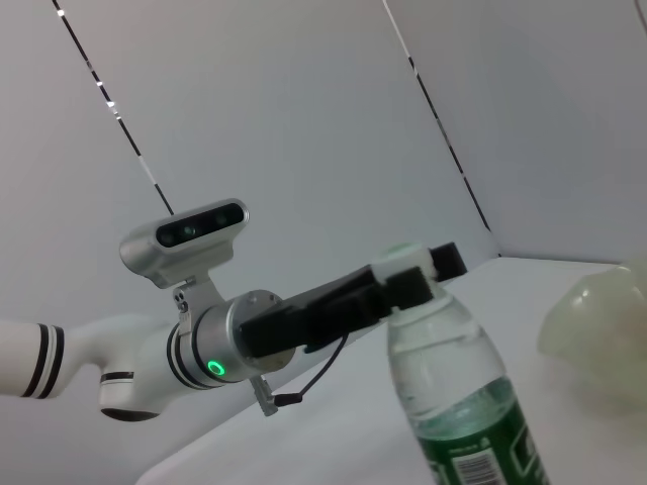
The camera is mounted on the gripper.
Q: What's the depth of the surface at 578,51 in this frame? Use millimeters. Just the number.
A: 590
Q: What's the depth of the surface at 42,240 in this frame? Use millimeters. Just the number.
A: 754
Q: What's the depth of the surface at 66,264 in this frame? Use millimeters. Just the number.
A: 764
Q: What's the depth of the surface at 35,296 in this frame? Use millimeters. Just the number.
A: 756
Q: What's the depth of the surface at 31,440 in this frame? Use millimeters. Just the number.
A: 751
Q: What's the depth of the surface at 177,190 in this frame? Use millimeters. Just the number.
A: 800
